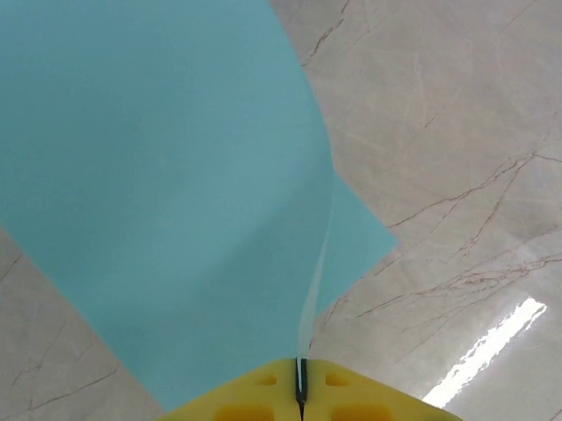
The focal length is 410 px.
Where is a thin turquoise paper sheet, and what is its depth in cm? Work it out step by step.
Location: (155, 164)
Endpoints: (12, 235), (305, 79)
Apparent size = √((305 - 12)² + (235 - 79)²) = 332 px
True size ≈ 11.5 cm
Distance = focal length · true size / apparent size = 410 · 11.5 / 332 = 14.2 cm
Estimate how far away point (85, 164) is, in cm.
13.9
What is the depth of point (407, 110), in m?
0.141
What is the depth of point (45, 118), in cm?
14.0
